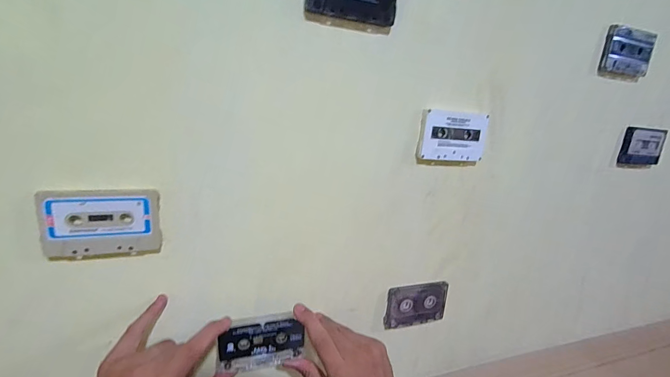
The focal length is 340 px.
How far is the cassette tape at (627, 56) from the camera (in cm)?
51.7
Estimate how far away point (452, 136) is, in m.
0.442
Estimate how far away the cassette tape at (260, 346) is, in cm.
38.8
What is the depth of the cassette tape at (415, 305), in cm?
51.2
